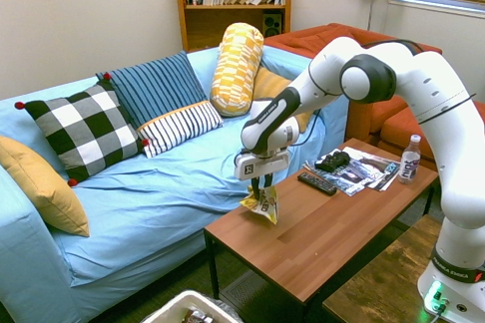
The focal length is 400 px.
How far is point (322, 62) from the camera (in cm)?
92.5
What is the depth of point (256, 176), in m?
1.301
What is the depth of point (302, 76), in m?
0.980
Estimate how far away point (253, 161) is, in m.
1.260
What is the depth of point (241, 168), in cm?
124.0
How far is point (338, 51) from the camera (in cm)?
89.1
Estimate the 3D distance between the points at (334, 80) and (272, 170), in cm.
47.1
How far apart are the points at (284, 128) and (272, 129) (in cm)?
9.5
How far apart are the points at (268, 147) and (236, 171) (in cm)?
19.5
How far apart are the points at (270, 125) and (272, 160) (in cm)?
27.3
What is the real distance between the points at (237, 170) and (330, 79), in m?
0.461
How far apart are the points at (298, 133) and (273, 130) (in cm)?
14.1
